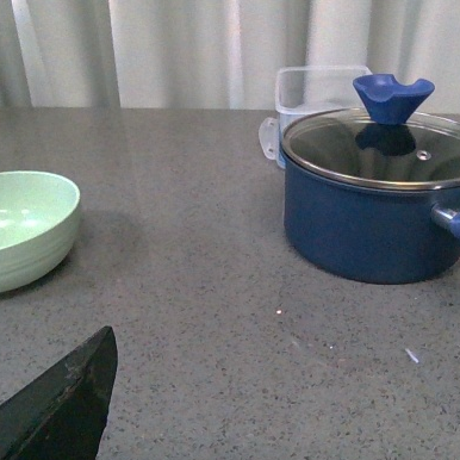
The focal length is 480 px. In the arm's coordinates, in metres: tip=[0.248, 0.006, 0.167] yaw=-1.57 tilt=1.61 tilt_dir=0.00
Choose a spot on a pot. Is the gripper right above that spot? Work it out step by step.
Pot: at (384, 209)
Where the gripper would land: below the picture
Error right in the picture ≈ 0.074 m
Error up in the picture ≈ 0.224 m
Picture right, in the arm's axes = (cos(yaw), sin(yaw)) = (cos(-1.57), sin(-1.57)) = (0.001, -1.000)
Picture up, in the arm's axes = (-sin(yaw), cos(yaw)) = (1.000, 0.001)
Move = error right · picture right + error up · picture up = 0.074 · (0.001, -1.000) + 0.224 · (1.000, 0.001) = (0.224, -0.074) m
Target = tip + move = (0.248, 0.006) + (0.224, -0.074) = (0.472, -0.068) m
Length of the move = √(0.224² + (-0.074)²) = 0.236 m
Lined up (within 0.02 m)? 0.236 ≥ 0.02, so no
